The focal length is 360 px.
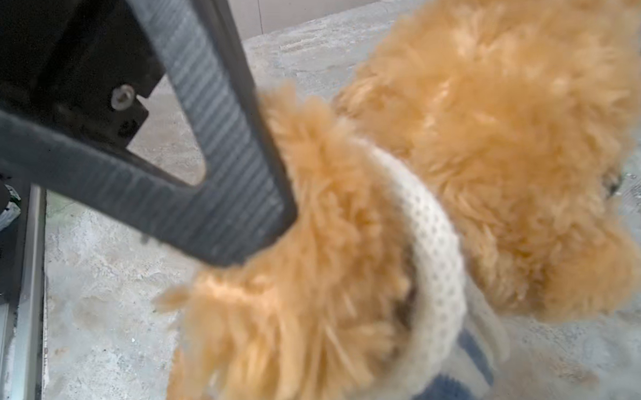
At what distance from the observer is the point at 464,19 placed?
0.107 meters

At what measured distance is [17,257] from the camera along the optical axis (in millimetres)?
284

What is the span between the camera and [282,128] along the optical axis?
0.200 feet

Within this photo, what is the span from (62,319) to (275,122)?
0.292 metres

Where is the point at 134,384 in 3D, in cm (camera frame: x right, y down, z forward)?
(-12.6, 11.6, 22.6)

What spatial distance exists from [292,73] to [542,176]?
1.439 ft

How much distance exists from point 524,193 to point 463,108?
0.084ft

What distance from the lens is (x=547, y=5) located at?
0.344 feet

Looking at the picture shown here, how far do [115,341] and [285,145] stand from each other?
0.257 metres

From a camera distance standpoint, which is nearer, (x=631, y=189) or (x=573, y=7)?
(x=573, y=7)

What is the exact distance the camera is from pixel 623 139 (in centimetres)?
10.1

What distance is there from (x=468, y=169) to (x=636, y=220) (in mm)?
306

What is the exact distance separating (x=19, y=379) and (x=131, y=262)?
0.346 ft

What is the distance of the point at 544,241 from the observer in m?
0.101

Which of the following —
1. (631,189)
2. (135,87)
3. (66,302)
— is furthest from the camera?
(631,189)

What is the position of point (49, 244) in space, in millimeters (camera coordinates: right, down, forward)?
(-248, 38, 306)

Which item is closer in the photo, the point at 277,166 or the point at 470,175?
the point at 277,166

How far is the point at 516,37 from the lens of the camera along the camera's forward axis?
103 millimetres

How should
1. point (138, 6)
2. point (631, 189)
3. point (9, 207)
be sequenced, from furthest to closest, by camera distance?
point (631, 189), point (9, 207), point (138, 6)

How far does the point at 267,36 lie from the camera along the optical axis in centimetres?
58.3

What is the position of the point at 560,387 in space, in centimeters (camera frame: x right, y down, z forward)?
(14.4, 10.8, 22.9)

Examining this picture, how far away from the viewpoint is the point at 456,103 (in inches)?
4.04

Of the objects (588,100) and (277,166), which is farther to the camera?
(588,100)
